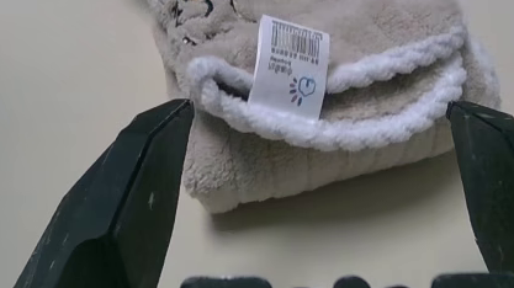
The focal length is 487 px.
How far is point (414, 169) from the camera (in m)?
0.19
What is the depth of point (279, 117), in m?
0.15
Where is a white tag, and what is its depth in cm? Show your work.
Position in the image: (289, 62)
Endpoints: (284, 110), (297, 25)
Span in pixels = √((297 − 284)² + (110 − 25)²) = 86 px
True span ≈ 2.9 cm
Distance from the camera = focal length × true span ÷ span in pixels = 487 × 2.9 ÷ 86 = 16.4 cm
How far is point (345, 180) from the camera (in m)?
0.19
